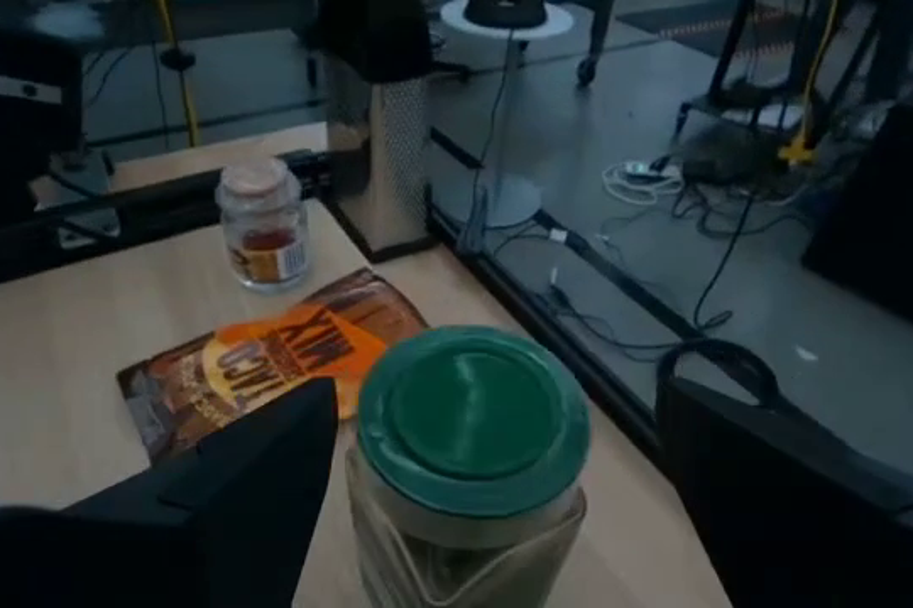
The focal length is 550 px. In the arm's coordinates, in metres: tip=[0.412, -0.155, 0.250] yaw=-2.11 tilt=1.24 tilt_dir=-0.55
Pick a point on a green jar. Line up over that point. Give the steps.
Green jar: pixel (470, 421)
Where the gripper would land: (499, 399)
Offset right in the picture ≈ -0.006 m
Offset up in the picture ≈ -0.009 m
Picture right, in the arm's axes = (cos(yaw), sin(yaw)) = (cos(-2.11), sin(-2.11)) = (-0.513, -0.858)
Picture up, in the arm's axes = (-sin(yaw), cos(yaw)) = (0.858, -0.513)
Move = offset right × picture right + offset up × picture up = -0.006 × (-0.513, -0.858) + (-0.009) × (0.858, -0.513) = (-0.005, 0.010) m
Goal = tip + move = (0.412, -0.155) + (-0.005, 0.010) = (0.407, -0.145) m
Length of the move = √((-0.005)² + 0.010²) = 0.011 m
Lined up before moving (within 0.02 m)? 0.011 < 0.02, so yes
